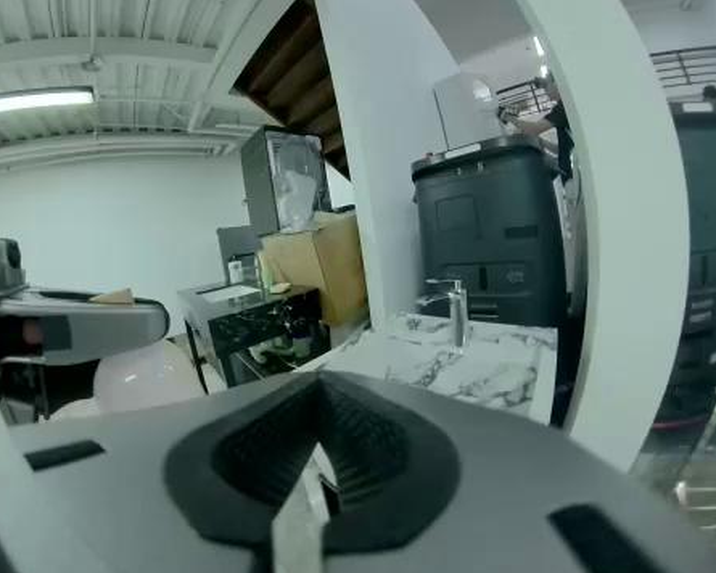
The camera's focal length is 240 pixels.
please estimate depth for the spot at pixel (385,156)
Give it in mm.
1070 millimeters, roughly.
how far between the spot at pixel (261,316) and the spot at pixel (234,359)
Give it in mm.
About 748 millimeters apart.
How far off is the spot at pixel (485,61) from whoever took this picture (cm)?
Around 301.9 centimeters.
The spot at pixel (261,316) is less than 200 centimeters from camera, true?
Yep.
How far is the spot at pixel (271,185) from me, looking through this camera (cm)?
Looks like 154.5 centimeters.
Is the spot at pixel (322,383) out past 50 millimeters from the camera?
Yep.
